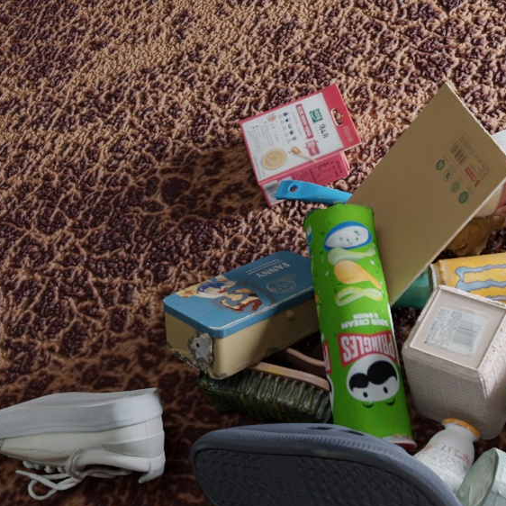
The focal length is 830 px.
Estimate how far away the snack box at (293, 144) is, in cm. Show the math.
Edges: (252, 168), (355, 126)
Actual size across the line of sight ≈ 13.0 cm
Size in the image = √((355 - 252)² + (168 - 126)²) = 111 px
Distance from the camera = focal length × actual size / size in the image = 830 × 13.0 / 111 = 97.2 cm
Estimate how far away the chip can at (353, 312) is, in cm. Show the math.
Edges: (334, 204), (377, 437)
Actual size across the line of sight ≈ 21.7 cm
Size in the image = √((377 - 334)² + (437 - 204)²) = 237 px
Distance from the camera = focal length × actual size / size in the image = 830 × 21.7 / 237 = 76.0 cm
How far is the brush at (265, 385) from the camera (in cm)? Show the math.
Edges: (199, 385), (329, 385)
Actual size across the line of sight ≈ 12.6 cm
Size in the image = 329 - 199 = 130 px
Distance from the camera = focal length × actual size / size in the image = 830 × 12.6 / 130 = 80.4 cm
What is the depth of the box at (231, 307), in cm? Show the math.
Edges: (167, 347), (313, 290)
Actual size across the line of sight ≈ 15.3 cm
Size in the image = √((313 - 167)² + (347 - 290)²) = 157 px
Distance from the camera = focal length × actual size / size in the image = 830 × 15.3 / 157 = 80.9 cm
